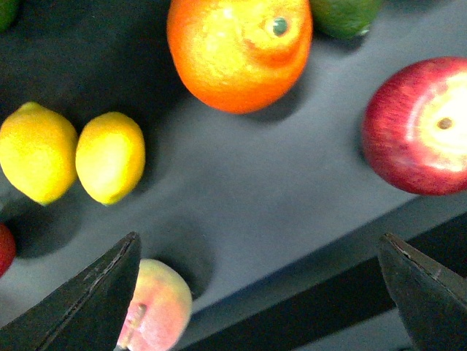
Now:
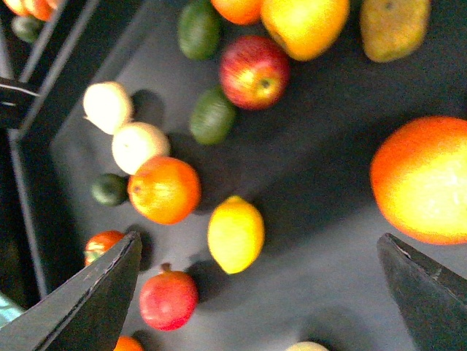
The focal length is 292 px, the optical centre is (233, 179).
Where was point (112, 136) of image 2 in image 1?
out of view
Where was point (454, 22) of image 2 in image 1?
out of view
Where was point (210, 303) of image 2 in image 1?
[34, 247]
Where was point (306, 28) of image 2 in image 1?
out of view
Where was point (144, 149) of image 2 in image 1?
out of view
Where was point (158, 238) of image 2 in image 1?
out of view
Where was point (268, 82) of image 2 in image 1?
out of view
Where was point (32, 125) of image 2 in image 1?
out of view
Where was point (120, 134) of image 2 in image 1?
out of view
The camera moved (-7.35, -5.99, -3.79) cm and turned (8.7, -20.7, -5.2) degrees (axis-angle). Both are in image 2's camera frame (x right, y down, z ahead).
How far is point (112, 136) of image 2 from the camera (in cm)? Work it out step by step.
In image 1: out of view, so can't triangulate
Depth ≈ 56.5 cm
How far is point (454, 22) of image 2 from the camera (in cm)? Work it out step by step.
In image 1: out of view, so can't triangulate
Depth ≈ 25.8 cm
